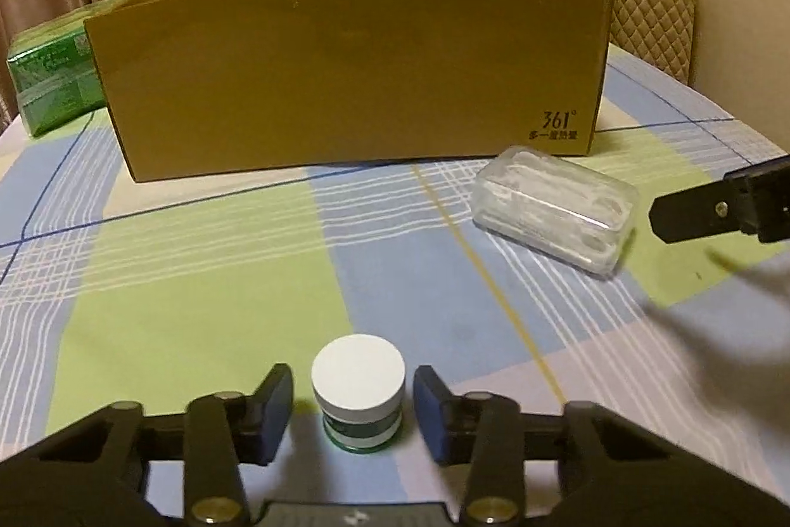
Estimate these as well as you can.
lens-to-brown cardboard box located at (401, 49) distance:
258 mm
gripper opening for the white lid located at (359, 375):
28 mm
measured depth of the white lid located at (359, 375):
142 mm
